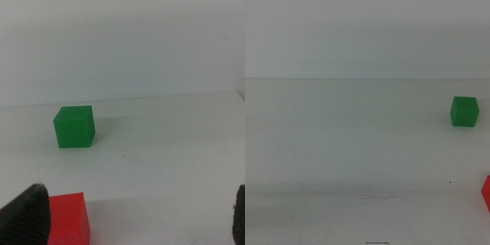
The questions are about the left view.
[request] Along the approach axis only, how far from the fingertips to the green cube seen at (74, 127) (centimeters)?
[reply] 33.7
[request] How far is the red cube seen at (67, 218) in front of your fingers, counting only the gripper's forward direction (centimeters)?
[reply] 12.4
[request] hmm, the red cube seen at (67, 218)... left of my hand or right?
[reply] left
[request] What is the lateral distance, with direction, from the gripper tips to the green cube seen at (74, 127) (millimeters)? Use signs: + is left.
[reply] 86
